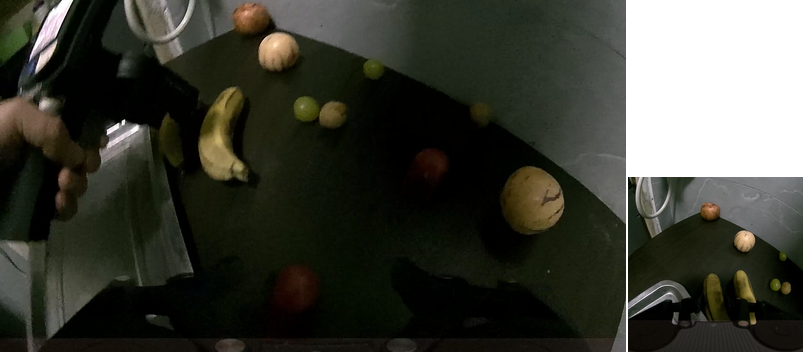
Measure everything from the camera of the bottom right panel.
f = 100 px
Operator: How far is the metal tray at (645, 298) from where the picture was taken?
Robot: Around 13.6 cm.
Operator: The metal tray at (645, 298) from the dark table at (673, 258), distance?
Robot: Around 10.5 cm.
Operator: How far from the brownish apple at (710, 212) is the striped pale melon at (744, 241)?
Robot: Around 14.4 cm.
Operator: Is the striped pale melon at (744, 241) nearer the camera than the brownish apple at (710, 212), or is it the reverse?
Robot: The striped pale melon.
Operator: Depth to the dark table at (673, 258), please.
Robot: Around 20.7 cm.
Operator: need distance the tan fruit at (785, 288) to the spot at (670, 302)
Robot: Around 21.2 cm.
Operator: Please compare the spot at (718, 224) and the spot at (670, 302) and say which is nearer to the camera.
Robot: The spot at (670, 302).
Operator: If I drew a straight line from the spot at (754, 287) to the spot at (703, 277), how long would it be?
Robot: Around 10.4 cm.
